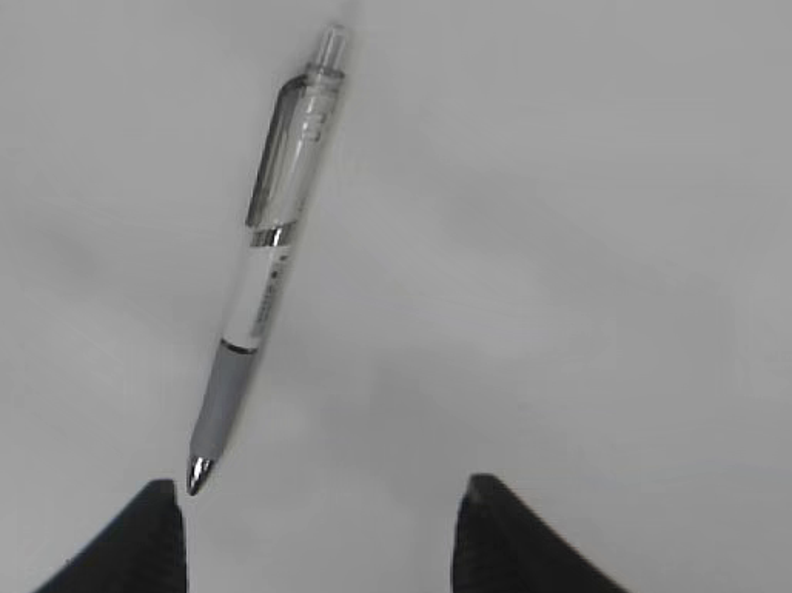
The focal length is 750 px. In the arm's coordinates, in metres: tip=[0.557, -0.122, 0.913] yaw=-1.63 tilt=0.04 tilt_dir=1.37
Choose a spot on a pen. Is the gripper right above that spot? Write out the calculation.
Pen: at (308, 99)
Going straight down, the gripper lands at: (325, 261)
Offset right in the picture ≈ -0.006 m
Offset up in the picture ≈ 0.048 m
Picture right, in the arm's axes = (cos(yaw), sin(yaw)) = (cos(-1.63), sin(-1.63)) = (-0.059, -0.998)
Picture up, in the arm's axes = (-sin(yaw), cos(yaw)) = (0.998, -0.059)
Move = offset right × picture right + offset up × picture up = -0.006 × (-0.059, -0.998) + 0.048 × (0.998, -0.059) = (0.048, 0.003) m
Target = tip + move = (0.557, -0.122) + (0.048, 0.003) = (0.605, -0.119) m
Length of the move = √(0.048² + 0.003²) = 0.048 m
Lined up (within 0.02 m)? 0.048 ≥ 0.02, so no
